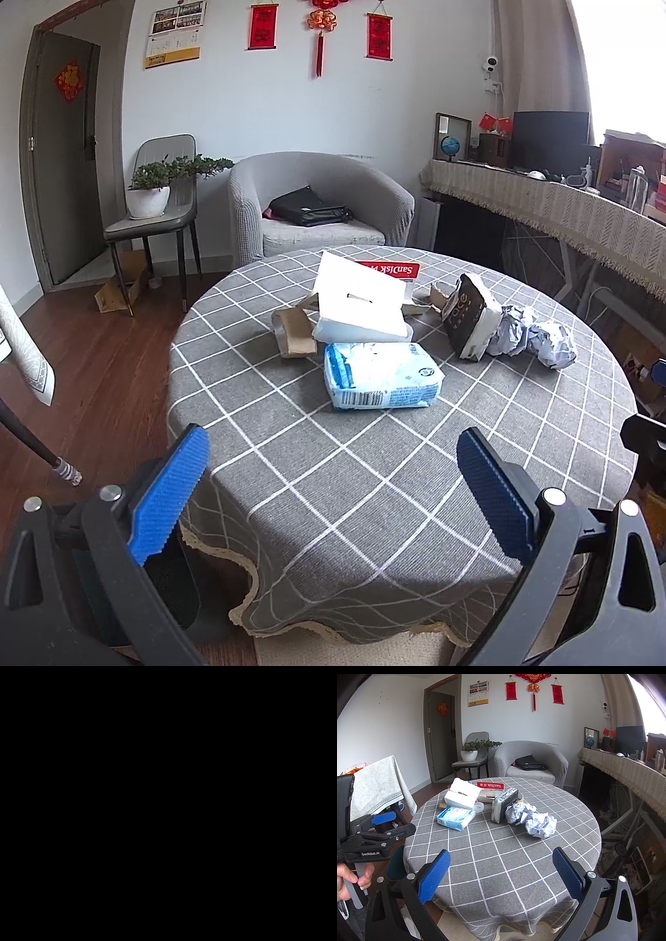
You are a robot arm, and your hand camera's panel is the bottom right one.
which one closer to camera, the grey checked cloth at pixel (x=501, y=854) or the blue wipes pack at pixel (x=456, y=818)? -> The closer one is the grey checked cloth.
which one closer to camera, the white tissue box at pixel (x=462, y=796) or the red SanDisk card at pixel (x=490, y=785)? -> The closer one is the white tissue box.
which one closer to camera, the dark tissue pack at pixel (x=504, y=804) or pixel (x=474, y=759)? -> The closer one is the dark tissue pack at pixel (x=504, y=804).
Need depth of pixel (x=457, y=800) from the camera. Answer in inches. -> About 11.0 in.
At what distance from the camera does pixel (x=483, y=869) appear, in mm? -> It's about 169 mm away.
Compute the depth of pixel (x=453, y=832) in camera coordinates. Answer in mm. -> About 238 mm from the camera.
